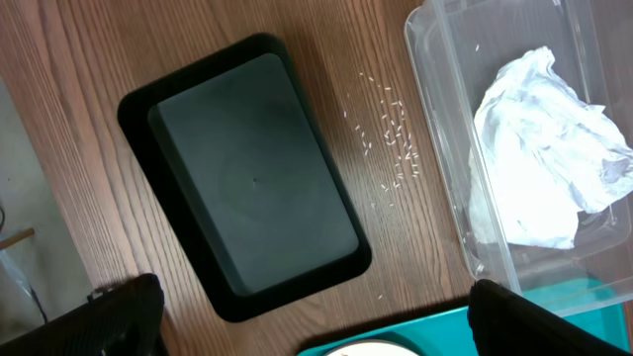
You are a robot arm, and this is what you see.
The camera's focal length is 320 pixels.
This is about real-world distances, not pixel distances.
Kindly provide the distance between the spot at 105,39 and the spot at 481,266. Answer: Somewhere around 51 cm.
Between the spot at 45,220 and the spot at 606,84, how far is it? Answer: Somewhere around 169 cm.
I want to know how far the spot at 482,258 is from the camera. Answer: The camera is 38 cm from the spot at 482,258.
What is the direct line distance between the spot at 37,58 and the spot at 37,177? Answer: roughly 118 cm
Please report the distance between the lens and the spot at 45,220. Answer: Roughly 127 cm from the viewpoint.
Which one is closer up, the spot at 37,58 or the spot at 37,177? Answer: The spot at 37,58 is closer.
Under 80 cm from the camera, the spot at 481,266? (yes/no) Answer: Yes.
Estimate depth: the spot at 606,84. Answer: Around 34 cm.
